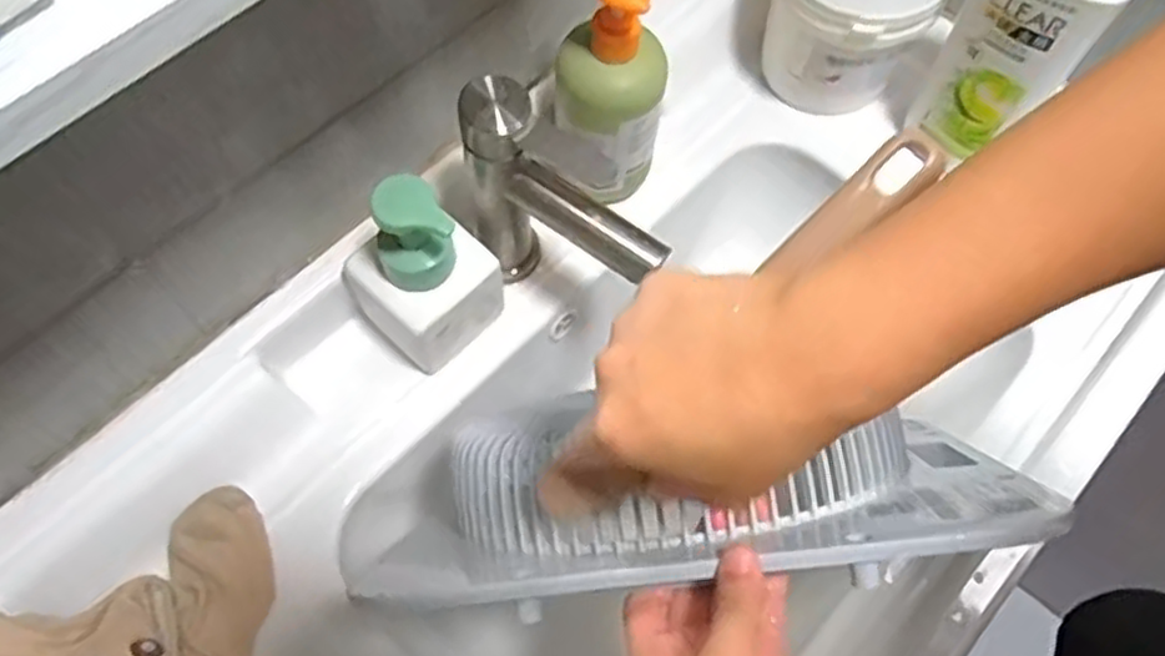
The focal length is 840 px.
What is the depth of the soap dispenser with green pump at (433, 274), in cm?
53.1
